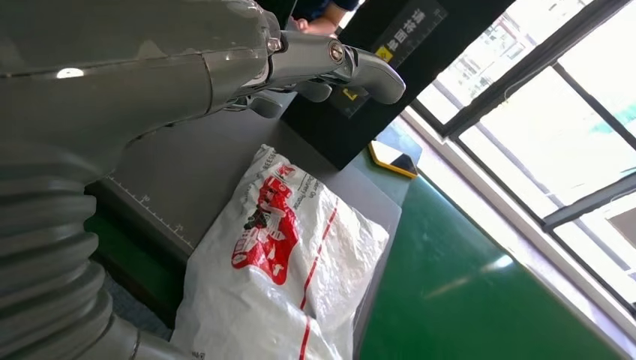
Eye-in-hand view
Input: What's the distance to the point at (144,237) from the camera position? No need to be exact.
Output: Maybe 33 cm.
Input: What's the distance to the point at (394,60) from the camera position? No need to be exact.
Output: Maybe 45 cm.
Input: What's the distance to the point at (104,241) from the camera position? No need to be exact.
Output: Maybe 32 cm.
